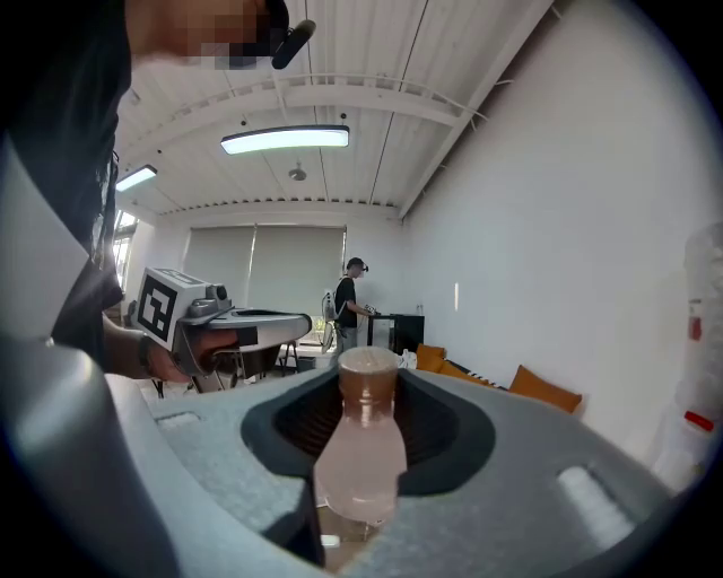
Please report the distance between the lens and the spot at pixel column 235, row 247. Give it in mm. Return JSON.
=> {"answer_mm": 2931}
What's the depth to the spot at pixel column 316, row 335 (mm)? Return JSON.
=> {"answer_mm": 2977}
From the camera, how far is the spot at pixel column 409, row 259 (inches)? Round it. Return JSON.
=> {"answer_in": 112}
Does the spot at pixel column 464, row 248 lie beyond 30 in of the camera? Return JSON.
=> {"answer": true}
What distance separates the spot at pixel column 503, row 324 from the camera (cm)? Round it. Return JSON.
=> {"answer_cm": 98}
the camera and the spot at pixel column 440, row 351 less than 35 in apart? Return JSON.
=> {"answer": false}
